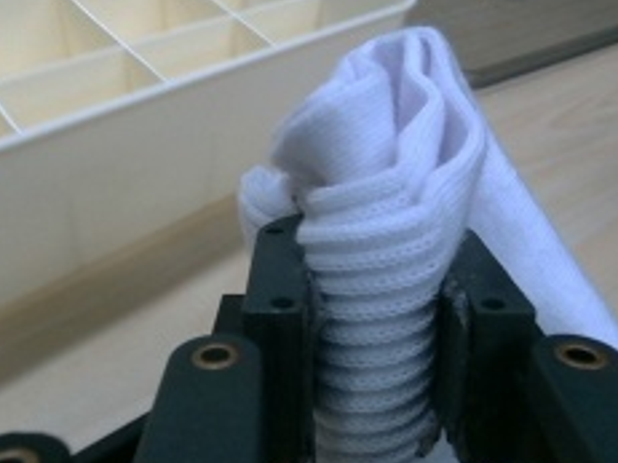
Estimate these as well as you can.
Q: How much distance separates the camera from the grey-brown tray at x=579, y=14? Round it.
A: It's roughly 43 cm from the lens.
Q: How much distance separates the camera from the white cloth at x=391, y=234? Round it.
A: It's roughly 8 cm from the lens.
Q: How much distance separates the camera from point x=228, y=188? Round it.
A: It's roughly 24 cm from the lens.
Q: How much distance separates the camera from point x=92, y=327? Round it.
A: It's roughly 21 cm from the lens.
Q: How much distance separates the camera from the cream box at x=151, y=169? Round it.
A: It's roughly 20 cm from the lens.
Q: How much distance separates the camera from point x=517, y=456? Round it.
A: It's roughly 8 cm from the lens.
